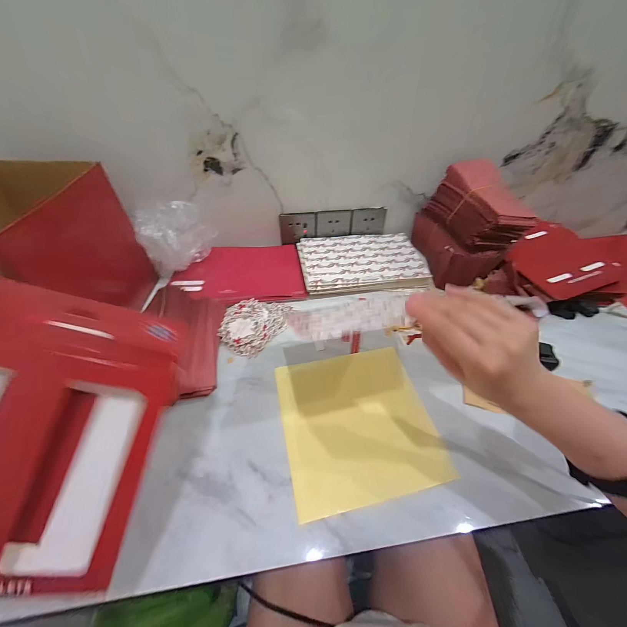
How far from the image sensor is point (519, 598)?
73.4 cm

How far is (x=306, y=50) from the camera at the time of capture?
48.2 centimetres

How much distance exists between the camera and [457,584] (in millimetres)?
384

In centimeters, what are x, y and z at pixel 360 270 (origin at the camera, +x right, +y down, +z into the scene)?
(10.1, -9.2, 59.8)

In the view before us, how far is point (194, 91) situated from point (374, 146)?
13.56 inches

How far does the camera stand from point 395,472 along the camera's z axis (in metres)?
0.362

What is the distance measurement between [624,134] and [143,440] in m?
1.037

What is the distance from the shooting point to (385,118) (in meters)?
0.545

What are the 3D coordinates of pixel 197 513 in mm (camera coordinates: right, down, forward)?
(-138, 238, 332)

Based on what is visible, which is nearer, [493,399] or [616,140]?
[493,399]

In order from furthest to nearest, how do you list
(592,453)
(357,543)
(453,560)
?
(453,560), (357,543), (592,453)

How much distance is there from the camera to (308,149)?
0.570 m

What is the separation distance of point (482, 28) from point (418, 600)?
0.895 metres

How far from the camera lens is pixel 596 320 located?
1.791 ft

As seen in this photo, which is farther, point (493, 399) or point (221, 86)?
point (221, 86)

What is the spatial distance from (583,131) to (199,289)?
0.877m

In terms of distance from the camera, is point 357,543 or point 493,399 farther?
point 357,543

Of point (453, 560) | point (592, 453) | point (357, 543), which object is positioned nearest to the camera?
point (592, 453)

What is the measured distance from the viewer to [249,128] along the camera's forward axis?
52.6 cm

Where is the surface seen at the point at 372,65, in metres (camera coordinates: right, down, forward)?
(0.105, -0.439, 0.494)

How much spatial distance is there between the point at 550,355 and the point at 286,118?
0.644m

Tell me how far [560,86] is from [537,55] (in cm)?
8.8

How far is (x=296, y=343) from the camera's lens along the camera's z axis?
0.499 metres
